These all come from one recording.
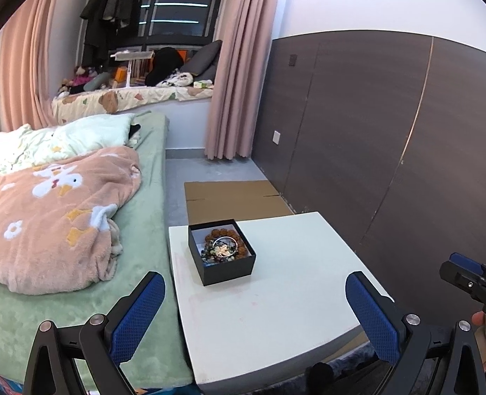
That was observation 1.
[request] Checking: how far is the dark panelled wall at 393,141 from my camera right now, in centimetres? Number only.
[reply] 68.1
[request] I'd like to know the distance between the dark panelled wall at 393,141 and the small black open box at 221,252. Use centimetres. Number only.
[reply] 76.0
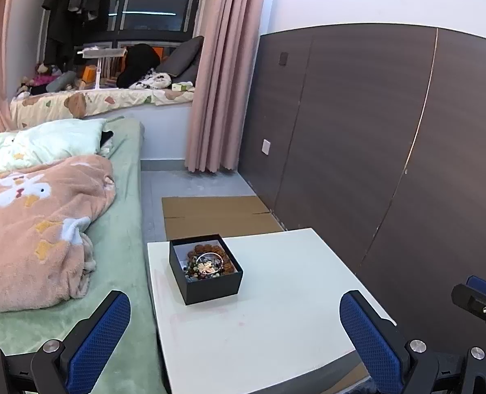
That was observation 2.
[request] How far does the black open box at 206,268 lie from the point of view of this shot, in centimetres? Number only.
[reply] 44.0
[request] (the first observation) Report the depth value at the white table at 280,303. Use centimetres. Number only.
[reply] 36.7
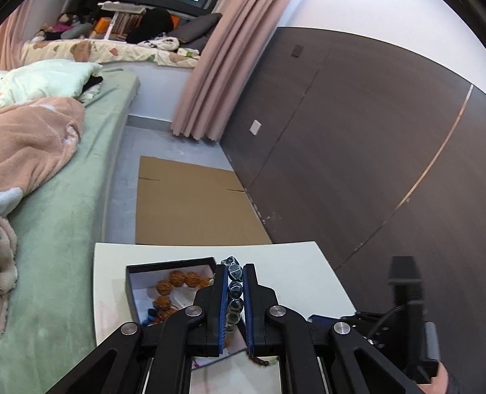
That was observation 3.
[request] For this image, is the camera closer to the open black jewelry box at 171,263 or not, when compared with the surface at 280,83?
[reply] yep
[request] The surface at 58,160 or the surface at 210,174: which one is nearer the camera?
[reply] surface at 58,160
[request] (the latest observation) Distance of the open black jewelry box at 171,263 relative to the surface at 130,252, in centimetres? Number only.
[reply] 8.3
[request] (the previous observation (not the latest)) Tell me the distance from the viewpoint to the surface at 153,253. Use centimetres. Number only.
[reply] 49.2
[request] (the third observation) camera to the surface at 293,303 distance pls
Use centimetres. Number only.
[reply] 30.2
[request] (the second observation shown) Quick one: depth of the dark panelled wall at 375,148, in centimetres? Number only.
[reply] 85.8
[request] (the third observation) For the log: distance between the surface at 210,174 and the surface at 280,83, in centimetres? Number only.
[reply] 76.3
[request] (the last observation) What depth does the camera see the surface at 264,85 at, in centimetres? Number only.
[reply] 132.4
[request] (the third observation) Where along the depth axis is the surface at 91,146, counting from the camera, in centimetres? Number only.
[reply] 38.0
